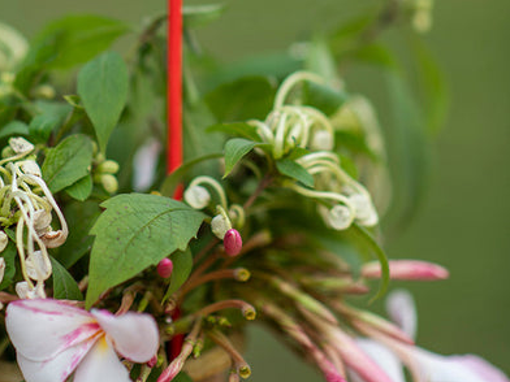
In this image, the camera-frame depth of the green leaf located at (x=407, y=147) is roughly 0.554 m.
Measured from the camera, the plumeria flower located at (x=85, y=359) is 0.391 m away.
